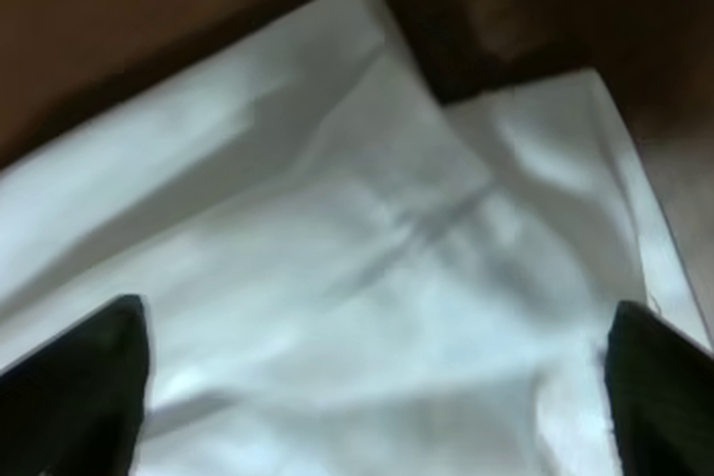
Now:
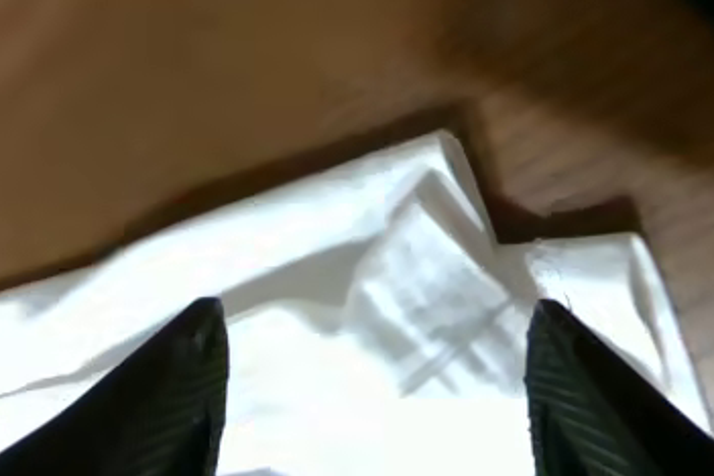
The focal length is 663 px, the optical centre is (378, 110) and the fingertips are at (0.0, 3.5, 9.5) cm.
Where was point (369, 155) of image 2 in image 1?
[279, 20]
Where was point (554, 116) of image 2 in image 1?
out of view
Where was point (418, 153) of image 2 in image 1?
[335, 11]
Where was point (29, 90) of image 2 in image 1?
out of view
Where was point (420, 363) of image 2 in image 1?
[387, 249]
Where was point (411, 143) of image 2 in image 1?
out of view
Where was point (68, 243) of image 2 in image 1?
out of view
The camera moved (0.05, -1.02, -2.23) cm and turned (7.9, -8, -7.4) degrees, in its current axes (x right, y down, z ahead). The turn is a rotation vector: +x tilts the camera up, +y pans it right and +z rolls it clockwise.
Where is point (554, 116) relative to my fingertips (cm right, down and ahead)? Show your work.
Match in image 1: out of view, so can't triangulate
Depth ≈ 13.5 cm
Right of the camera = (x - centre x) · depth / focal length = (554 - 378) · 13.5 / 663 = 3.6 cm
Down from the camera = (y - centre y) · depth / focal length = (116 - 110) · 13.5 / 663 = 0.1 cm
From the fingertips = (right, down, depth) - fingertips = (3.6, 0.1, 13.5) - (0.0, 3.5, 9.5) = (3.6, -3.4, 4.0) cm
Between the fingers? no
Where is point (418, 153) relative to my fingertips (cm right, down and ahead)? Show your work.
Match in image 1: (335, 11)
Lens distortion: small
With the camera's turn undone = (335, 11) rotated by (-7.9, 8, 7.4) degrees = (435, 104)
Disparity in y = 104 - 153 = -49 px
Pixels from centre = 104 - 110 = -6 px
Depth = (focal length · move down - pixels from centre · move ahead) / disparity = (663 · (-1.02) - (-6) · (-2.23)) / (-49) = (-676.26 - 13.38) / (-49) = -689.64 / (-49) = 14.1 cm
Right of the camera = (x - centre x) · depth / focal length = (418 - 378) · 14.1 / 663 = 0.9 cm
Down from the camera = (y - centre y) · depth / focal length = (153 - 110) · 14.1 / 663 = 0.9 cm
From the fingertips = (right, down, depth) - fingertips = (0.9, 0.9, 14.1) - (0.0, 3.5, 9.5) = (0.9, -2.6, 4.6) cm
Between the fingers? no
